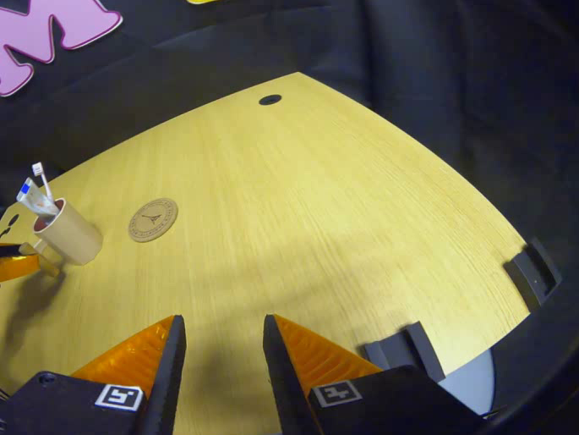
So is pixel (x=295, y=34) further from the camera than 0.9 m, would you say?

Nope.

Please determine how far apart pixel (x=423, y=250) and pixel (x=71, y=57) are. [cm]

Approximately 72.2 cm.

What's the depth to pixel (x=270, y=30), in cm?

Approximately 49.8 cm.

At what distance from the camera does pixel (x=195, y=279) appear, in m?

Approximately 0.282 m.

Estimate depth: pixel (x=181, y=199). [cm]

Approximately 38.5 cm.

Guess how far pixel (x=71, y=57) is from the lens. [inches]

Approximately 13.3 in.

